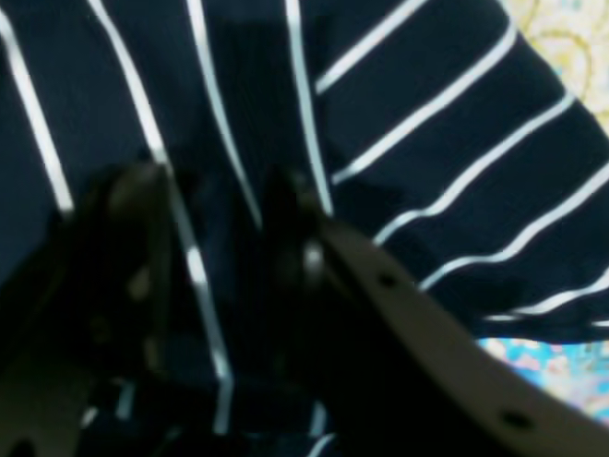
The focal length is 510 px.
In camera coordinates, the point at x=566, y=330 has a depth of 19.5 cm.
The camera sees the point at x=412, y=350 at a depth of 6.9 cm.
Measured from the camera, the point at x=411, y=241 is 18.6 cm away.
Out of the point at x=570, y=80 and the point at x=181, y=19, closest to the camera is the point at x=181, y=19.
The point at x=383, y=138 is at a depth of 17.2 cm.
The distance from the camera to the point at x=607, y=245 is 18.6 cm.
